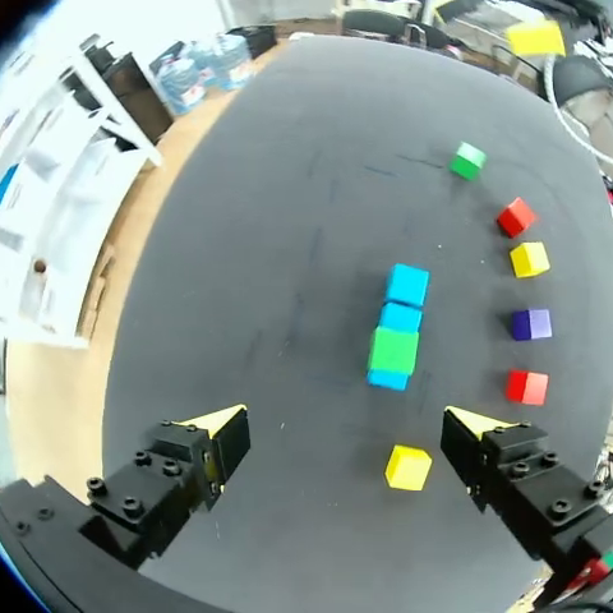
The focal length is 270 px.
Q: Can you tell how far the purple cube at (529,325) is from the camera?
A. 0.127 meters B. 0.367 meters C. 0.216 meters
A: C. 0.216 meters
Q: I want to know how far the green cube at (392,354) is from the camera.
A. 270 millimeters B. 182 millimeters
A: B. 182 millimeters
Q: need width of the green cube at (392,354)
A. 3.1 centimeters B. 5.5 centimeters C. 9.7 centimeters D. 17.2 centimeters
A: A. 3.1 centimeters
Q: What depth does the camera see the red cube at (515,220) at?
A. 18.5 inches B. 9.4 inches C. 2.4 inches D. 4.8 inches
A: B. 9.4 inches
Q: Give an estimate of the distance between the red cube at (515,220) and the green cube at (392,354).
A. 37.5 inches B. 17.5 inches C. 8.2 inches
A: C. 8.2 inches
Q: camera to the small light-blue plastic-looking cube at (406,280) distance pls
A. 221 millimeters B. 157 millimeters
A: A. 221 millimeters
